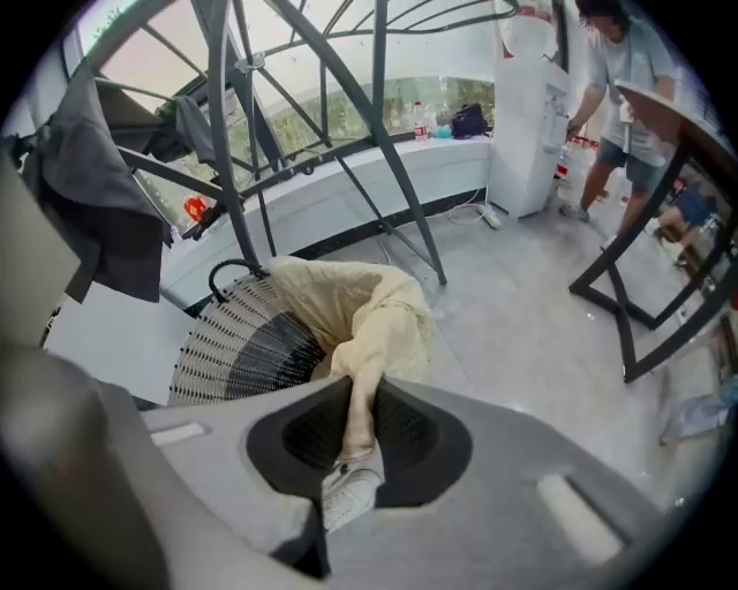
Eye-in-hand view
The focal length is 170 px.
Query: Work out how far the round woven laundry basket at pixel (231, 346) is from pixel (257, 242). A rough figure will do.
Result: 0.61 metres
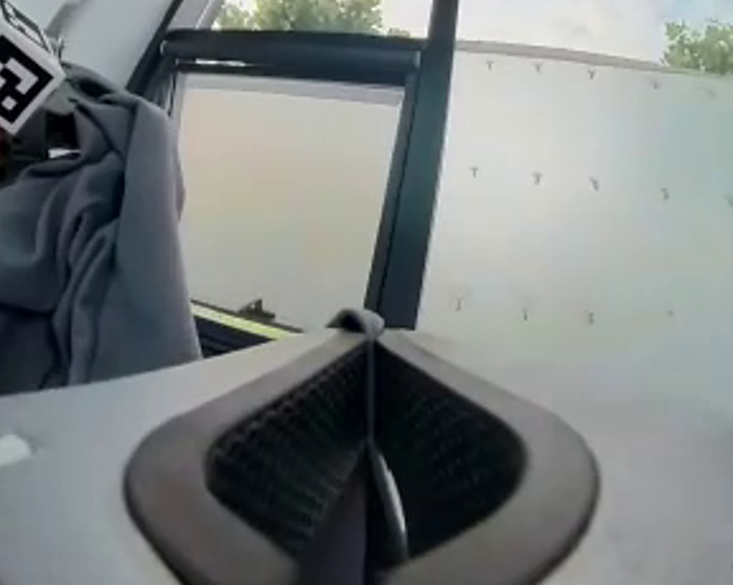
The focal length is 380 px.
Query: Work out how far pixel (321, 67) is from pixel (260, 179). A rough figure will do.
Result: 0.36 metres
